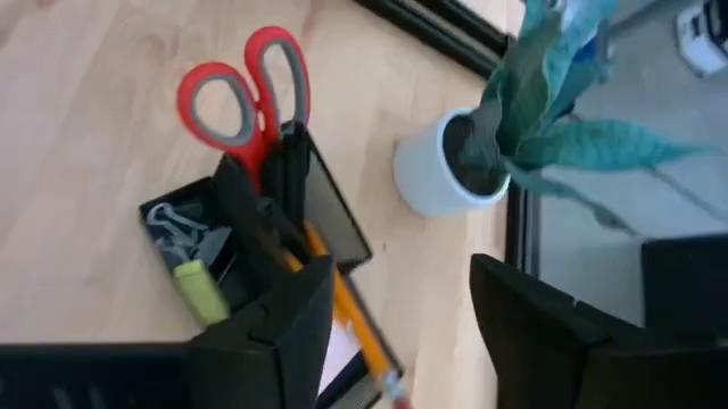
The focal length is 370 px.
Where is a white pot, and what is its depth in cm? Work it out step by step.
Location: (433, 192)
Edges: (423, 130), (468, 209)
Size in pixels = √((468 − 423)² + (209 − 130)²) = 91 px
Real size ≈ 8.6 cm
Depth = focal length × real size / size in pixels = 370 × 8.6 / 91 = 35.0 cm
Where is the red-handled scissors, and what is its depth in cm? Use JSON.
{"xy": [246, 145], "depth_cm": 19.6}
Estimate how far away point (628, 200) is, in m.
2.36
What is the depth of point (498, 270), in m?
0.09
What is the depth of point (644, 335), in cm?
6.1
